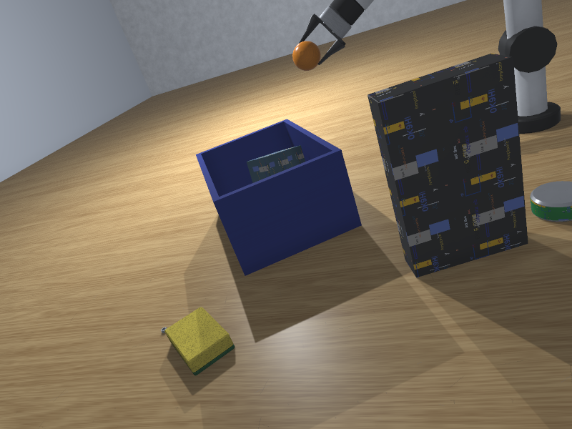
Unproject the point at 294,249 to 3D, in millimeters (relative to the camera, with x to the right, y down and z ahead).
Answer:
(18, 71, 878)

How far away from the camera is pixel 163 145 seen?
2.190m

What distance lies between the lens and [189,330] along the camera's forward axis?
28.14 inches

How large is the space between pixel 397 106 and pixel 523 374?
35.8 centimetres

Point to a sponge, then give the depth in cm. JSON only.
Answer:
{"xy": [199, 340], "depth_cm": 68.3}

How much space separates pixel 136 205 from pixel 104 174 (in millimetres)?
678

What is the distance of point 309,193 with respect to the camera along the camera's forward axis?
0.842m

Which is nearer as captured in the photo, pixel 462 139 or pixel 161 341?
pixel 462 139

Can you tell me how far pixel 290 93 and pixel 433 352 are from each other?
198.4cm

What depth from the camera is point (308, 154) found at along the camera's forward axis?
3.411 feet

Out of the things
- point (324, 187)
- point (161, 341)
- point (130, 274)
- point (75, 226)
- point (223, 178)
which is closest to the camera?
point (161, 341)

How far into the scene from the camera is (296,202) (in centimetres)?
84.2

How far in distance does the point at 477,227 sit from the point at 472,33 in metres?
1.953

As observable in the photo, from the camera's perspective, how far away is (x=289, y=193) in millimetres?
831

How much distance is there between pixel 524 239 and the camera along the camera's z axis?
686mm

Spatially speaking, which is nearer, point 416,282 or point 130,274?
point 416,282

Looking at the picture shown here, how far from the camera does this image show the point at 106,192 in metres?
1.740

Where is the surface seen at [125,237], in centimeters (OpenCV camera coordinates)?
(-45.9, 6.6, 124.9)

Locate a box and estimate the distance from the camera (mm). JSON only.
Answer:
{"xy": [453, 162], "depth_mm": 622}
